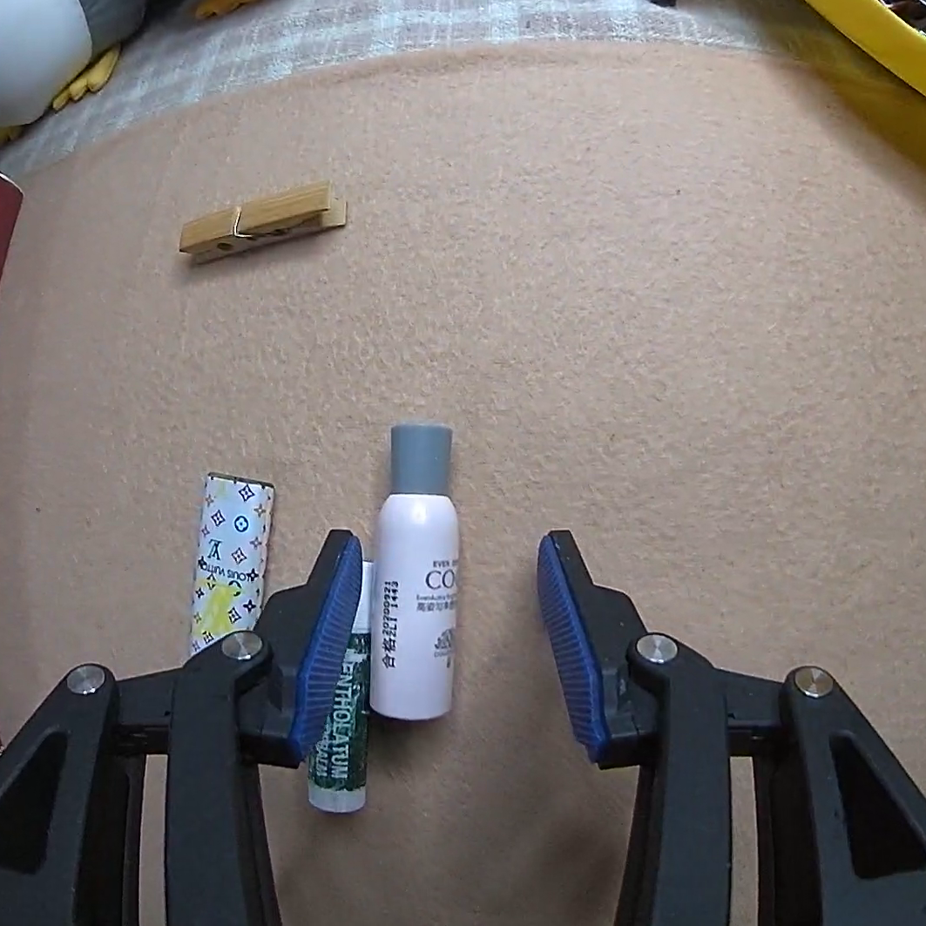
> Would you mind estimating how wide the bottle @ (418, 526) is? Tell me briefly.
1.8 cm or so.
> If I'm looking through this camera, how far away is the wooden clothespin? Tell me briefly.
Maybe 15.1 cm.
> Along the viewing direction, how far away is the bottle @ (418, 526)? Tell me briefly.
Roughly 12.1 cm.
